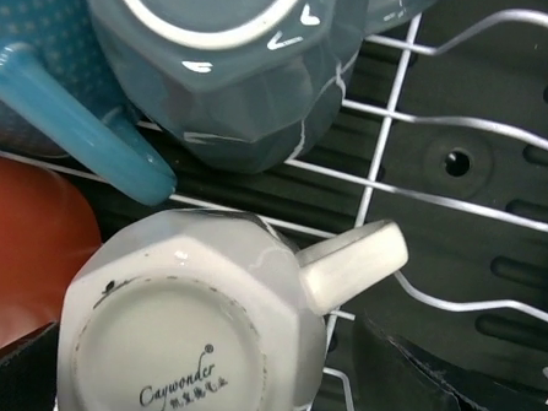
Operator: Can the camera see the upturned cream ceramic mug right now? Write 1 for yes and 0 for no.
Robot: 1
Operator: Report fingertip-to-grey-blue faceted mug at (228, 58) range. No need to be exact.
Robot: ~0.08 metres
